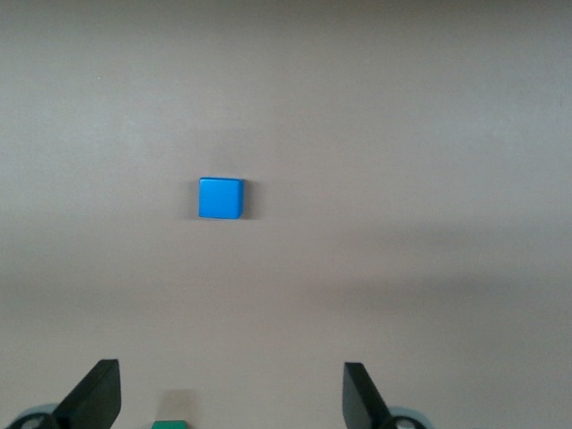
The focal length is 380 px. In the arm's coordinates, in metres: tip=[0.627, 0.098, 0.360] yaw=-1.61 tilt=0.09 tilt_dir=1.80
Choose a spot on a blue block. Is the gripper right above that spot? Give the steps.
Blue block: at (222, 194)
Spot straight below the gripper: (272, 240)
Error right in the image ≈ -0.058 m
Error up in the image ≈ 0.064 m
Image right, in the arm's axes = (cos(yaw), sin(yaw)) = (cos(-1.61), sin(-1.61)) = (-0.039, -0.999)
Image up, in the arm's axes = (-sin(yaw), cos(yaw)) = (0.999, -0.039)
Move = error right × image right + error up × image up = -0.058 × (-0.039, -0.999) + 0.064 × (0.999, -0.039) = (0.066, 0.055) m
Goal = tip + move = (0.627, 0.098) + (0.066, 0.055) = (0.693, 0.153) m
Distance to move = √(0.066² + 0.055²) = 0.086 m
Lined up (within 0.02 m)? 0.086 ≥ 0.02, so no
